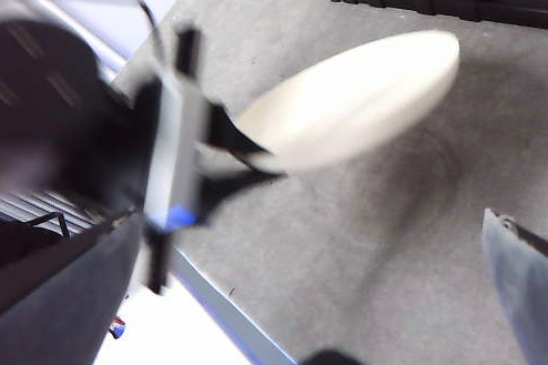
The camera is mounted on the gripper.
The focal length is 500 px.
- Report fingertip-to-plate near <351, 102> range.
1. 47.3 centimetres
2. 25.7 centimetres
3. 14.0 centimetres
4. 7.6 centimetres
- 2
